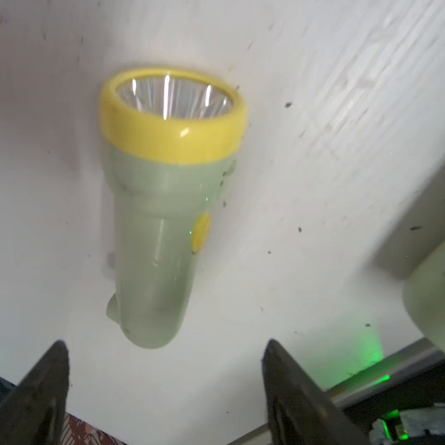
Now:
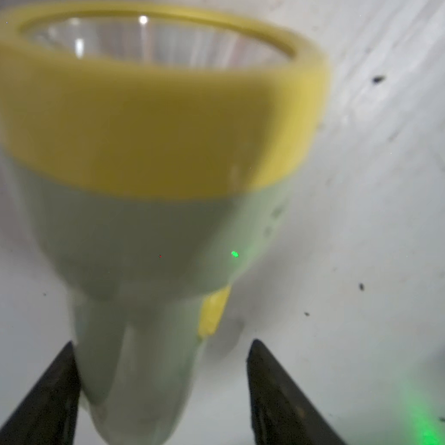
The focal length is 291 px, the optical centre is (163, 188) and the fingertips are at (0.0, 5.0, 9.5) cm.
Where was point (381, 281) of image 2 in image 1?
[311, 225]
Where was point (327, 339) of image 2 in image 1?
[284, 269]
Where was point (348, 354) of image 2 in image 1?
[299, 280]
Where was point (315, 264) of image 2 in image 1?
[269, 216]
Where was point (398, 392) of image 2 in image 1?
[336, 306]
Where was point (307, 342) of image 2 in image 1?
[272, 273]
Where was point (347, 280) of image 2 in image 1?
[290, 226]
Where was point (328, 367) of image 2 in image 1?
[288, 292]
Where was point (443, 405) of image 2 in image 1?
[365, 313]
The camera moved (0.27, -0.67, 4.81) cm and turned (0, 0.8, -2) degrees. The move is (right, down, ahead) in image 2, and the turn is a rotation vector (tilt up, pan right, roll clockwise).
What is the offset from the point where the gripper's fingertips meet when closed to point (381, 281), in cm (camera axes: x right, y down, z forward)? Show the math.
Same point in image 1: (311, 225)
Lens distortion: small
With the camera's turn undone = (311, 225) rotated by (0, -0.8, 2) degrees = (305, 230)
Shift in x = 305 - 381 = -76 px
Pixels from centre = 305 - 163 = 142 px
Depth = (focal length · move right - pixels from centre · move ahead) / shift = (291 · 0.27 - 142 · 4.81) / (-76) = (78.57 - 683.02) / (-76) = -604.45 / (-76) = 8.0 cm
Right of the camera = (x - centre x) · depth / focal length = (381 - 163) · 8.0 / 291 = 6.0 cm
Down from the camera = (y - centre y) · depth / focal length = (281 - 188) · 8.0 / 291 = 2.6 cm
From the fingertips = (right, down, depth) - fingertips = (6.0, 2.6, 8.0) - (0.0, 5.0, 9.5) = (6.0, -2.4, -1.5) cm
Would the fingertips close on that exact spot? no
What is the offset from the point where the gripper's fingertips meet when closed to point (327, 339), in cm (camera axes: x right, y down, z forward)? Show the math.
Same point in image 1: (284, 269)
Lens distortion: small
With the camera's turn undone = (284, 269) rotated by (0, -0.8, 2) degrees = (276, 273)
Shift in y = 273 - 339 = -66 px
Pixels from centre = 273 - 188 = 85 px
Depth = (focal length · move down - pixels from centre · move ahead) / shift = (291 · (-0.67) - 85 · 4.81) / (-66) = (-194.97 - 408.85) / (-66) = -603.82 / (-66) = 9.1 cm
Right of the camera ≈ 5.2 cm
Down from the camera ≈ 4.5 cm
From the fingertips = (right, down, depth) - fingertips = (5.2, 4.5, 9.1) - (0.0, 5.0, 9.5) = (5.2, -0.5, -0.4) cm
Would the fingertips close on that exact spot? no
